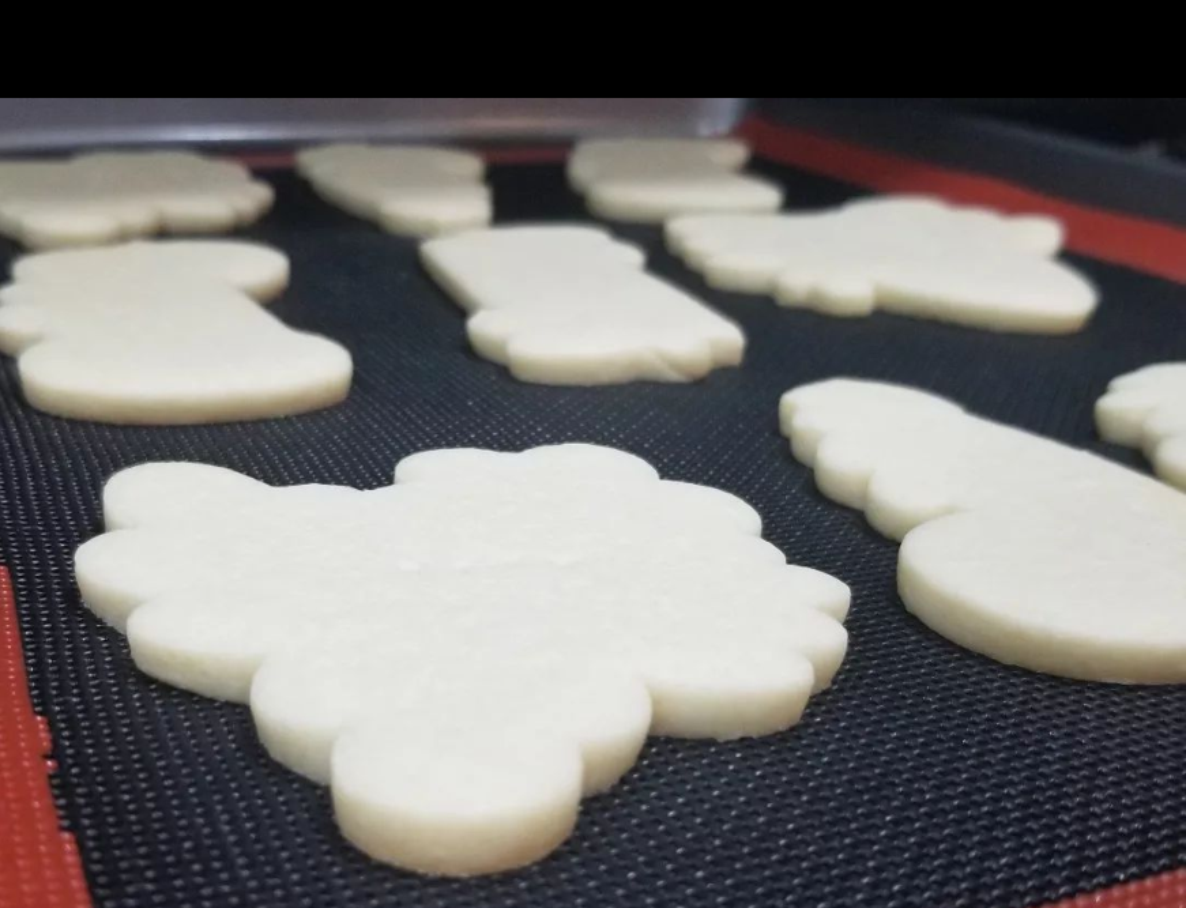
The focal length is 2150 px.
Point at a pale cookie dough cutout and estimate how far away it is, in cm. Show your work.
Pixel: (467, 630)
Endpoints: (86, 598), (843, 652)
Size in the image = sqrt((843 - 86)^2 + (652 - 598)^2) = 759 px
Real size: about 9.3 cm
Distance = focal length * real size / size in the image = 2150 * 9.3 / 759 = 26.3 cm
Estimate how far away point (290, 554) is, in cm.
27.6
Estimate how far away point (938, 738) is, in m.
0.262
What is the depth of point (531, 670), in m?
0.254
